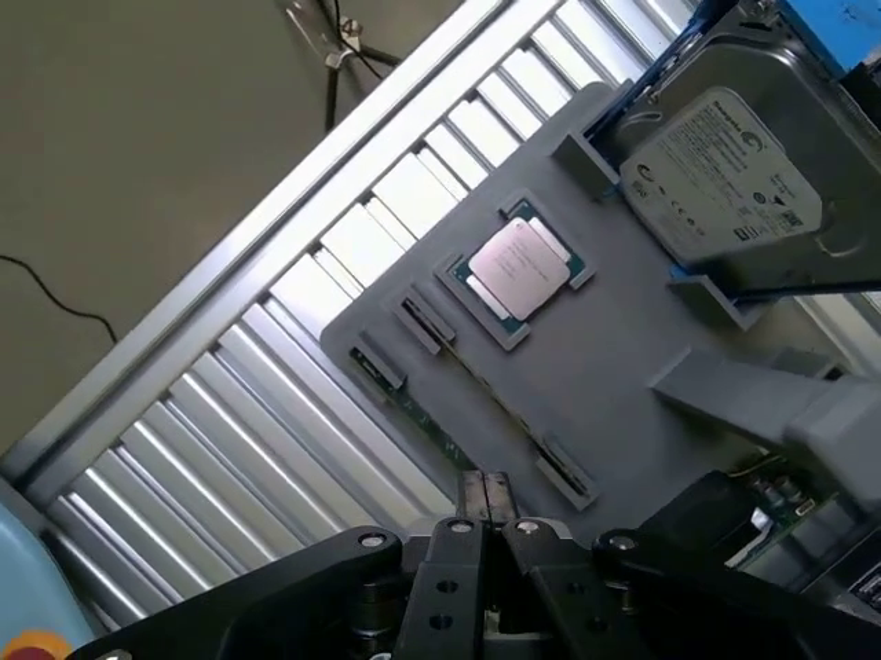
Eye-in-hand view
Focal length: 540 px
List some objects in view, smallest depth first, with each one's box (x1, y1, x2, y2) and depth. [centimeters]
1. silver hard drive: [593, 6, 881, 296]; 18.4 cm
2. computer processor chip: [468, 217, 570, 320]; 27.8 cm
3. gray plastic tray: [321, 84, 796, 542]; 29.6 cm
4. black tripod: [282, 0, 402, 132]; 73.5 cm

